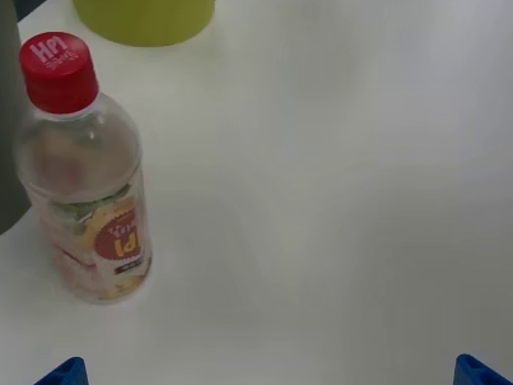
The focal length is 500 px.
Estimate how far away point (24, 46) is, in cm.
21.9
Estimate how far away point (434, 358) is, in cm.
39.4
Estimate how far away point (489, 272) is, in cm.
44.4
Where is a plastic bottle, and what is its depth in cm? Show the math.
Pixel: (82, 181)
Edge pixels: (19, 173), (140, 161)
Apparent size = √((140 − 19)² + (173 − 161)²) = 122 px
Real size ≈ 6.1 cm
Distance = focal length × real size / apparent size = 500 × 6.1 / 122 = 25.0 cm
